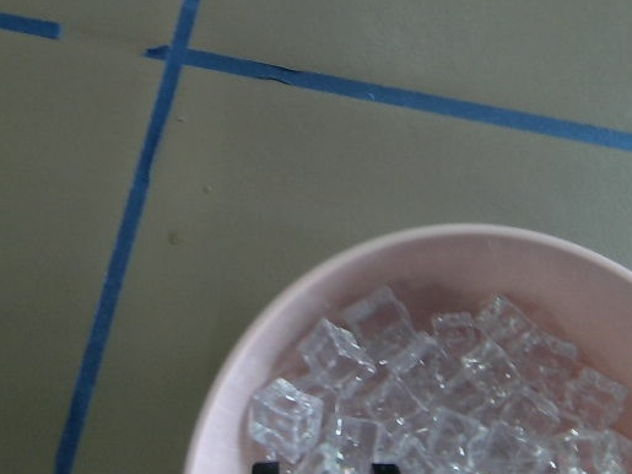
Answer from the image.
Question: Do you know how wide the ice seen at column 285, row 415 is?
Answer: 3.1 centimeters.

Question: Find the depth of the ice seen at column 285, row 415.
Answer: 24.3 centimeters.

